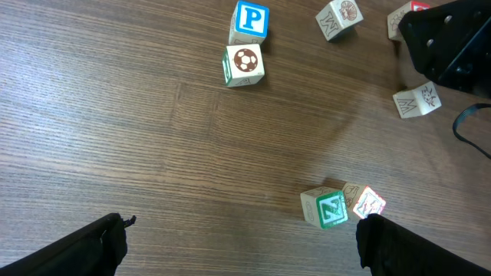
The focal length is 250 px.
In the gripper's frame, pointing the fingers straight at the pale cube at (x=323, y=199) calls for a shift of 3 inches to the right and 3 inches down.
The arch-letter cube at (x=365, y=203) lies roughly 7 inches from the fingertips.
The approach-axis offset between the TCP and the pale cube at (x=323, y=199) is 4 inches.
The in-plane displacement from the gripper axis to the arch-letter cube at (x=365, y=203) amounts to 5 inches to the right and 4 inches down.
